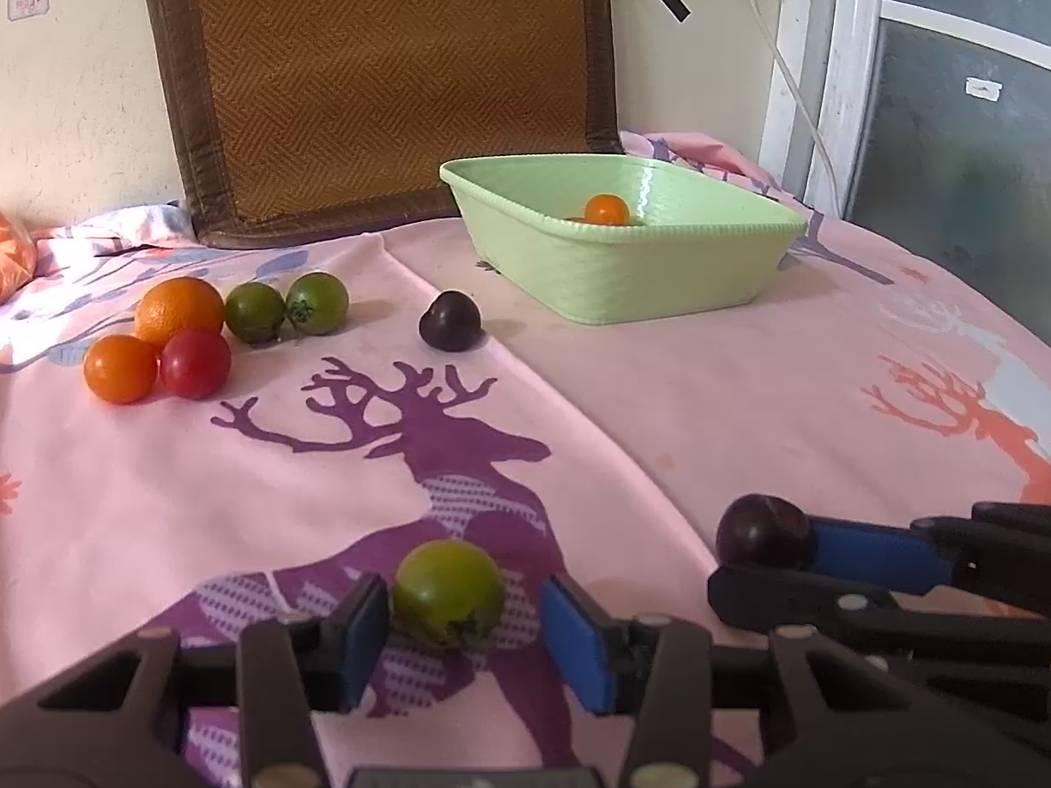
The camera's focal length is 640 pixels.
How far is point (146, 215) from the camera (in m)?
0.41
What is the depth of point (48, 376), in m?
0.25
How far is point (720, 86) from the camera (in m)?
0.59
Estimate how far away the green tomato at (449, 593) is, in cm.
15.4
